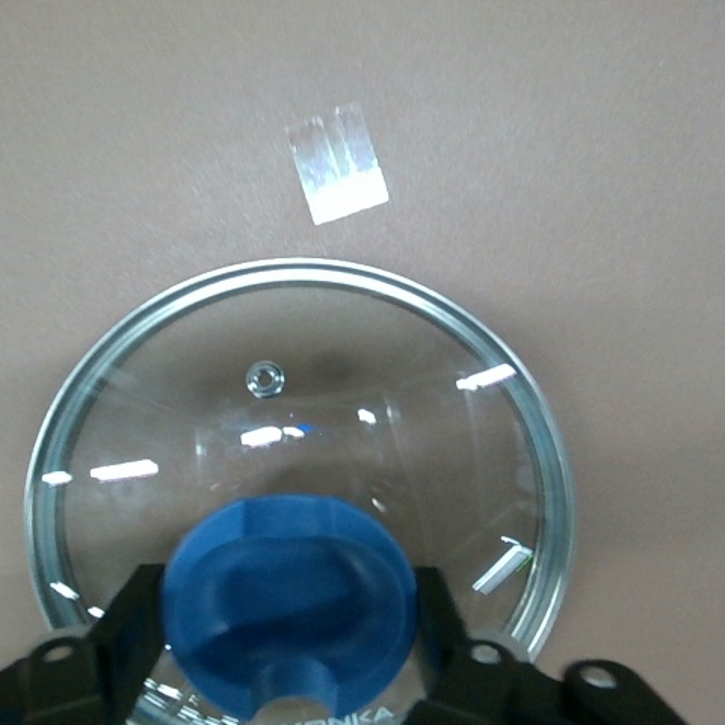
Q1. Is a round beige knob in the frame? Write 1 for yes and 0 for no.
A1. 0

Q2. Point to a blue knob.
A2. (x=292, y=606)

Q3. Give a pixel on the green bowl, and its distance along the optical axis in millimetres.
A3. Can't see any green bowl.

